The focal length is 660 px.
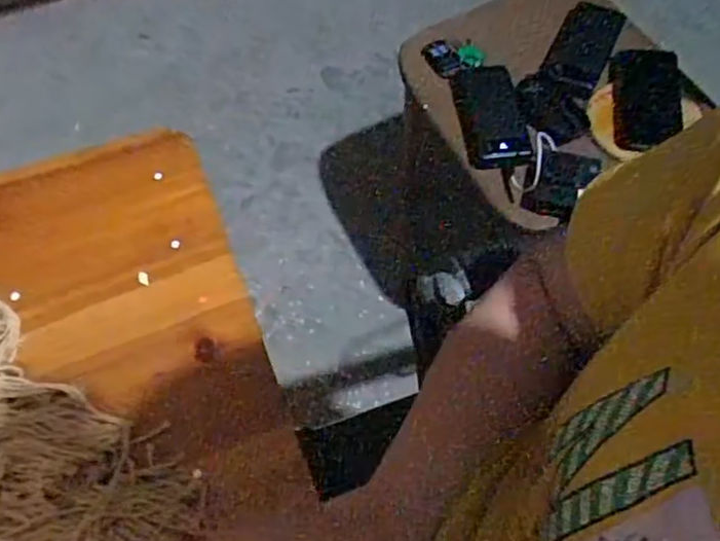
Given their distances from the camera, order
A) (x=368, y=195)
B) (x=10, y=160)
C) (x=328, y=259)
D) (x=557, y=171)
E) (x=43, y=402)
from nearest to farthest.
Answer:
(x=43, y=402) < (x=557, y=171) < (x=368, y=195) < (x=328, y=259) < (x=10, y=160)

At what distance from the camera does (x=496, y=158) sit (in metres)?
0.840

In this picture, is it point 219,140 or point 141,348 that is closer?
point 141,348

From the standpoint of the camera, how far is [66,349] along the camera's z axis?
1.356 ft

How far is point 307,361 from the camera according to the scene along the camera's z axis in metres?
1.140

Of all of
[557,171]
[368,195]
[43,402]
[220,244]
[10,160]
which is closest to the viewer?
[43,402]

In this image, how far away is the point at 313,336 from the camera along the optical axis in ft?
3.818

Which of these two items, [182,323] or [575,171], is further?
[575,171]

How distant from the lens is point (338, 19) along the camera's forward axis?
1.466 meters

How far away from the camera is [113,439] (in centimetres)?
38.4

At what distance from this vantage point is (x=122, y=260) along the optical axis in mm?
453

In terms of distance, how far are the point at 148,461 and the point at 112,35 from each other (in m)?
1.276

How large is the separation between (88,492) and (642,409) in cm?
28.2

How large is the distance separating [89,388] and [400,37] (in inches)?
51.00

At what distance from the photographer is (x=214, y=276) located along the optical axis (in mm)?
442

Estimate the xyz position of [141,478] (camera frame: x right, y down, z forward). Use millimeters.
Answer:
(-124, 118, 375)

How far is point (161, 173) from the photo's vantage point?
48.2cm

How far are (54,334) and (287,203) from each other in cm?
88.2

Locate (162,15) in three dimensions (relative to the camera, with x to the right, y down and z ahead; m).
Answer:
(-0.419, -0.540, 1.410)

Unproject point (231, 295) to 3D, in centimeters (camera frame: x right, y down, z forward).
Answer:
(-8.4, 1.7, 43.6)

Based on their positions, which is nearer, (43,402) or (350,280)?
(43,402)

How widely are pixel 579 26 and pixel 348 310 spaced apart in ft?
1.929

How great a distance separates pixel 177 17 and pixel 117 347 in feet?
3.901
